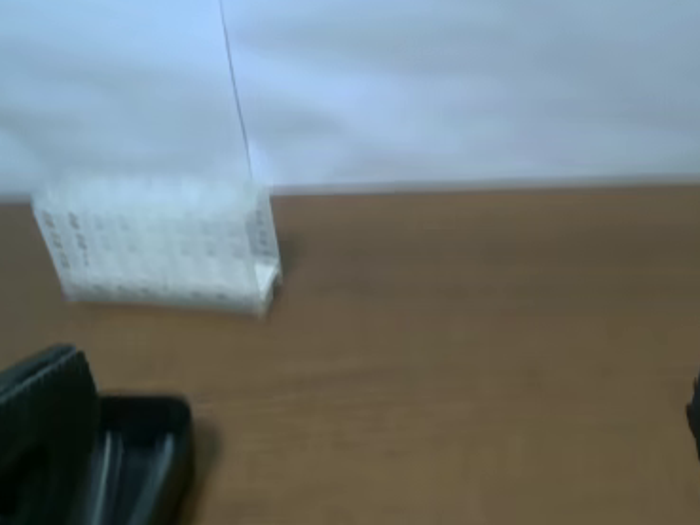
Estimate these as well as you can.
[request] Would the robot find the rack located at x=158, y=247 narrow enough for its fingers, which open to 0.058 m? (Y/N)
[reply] N
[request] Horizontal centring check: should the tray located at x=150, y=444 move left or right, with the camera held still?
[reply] right
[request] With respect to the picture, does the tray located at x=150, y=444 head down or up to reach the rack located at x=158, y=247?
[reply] up
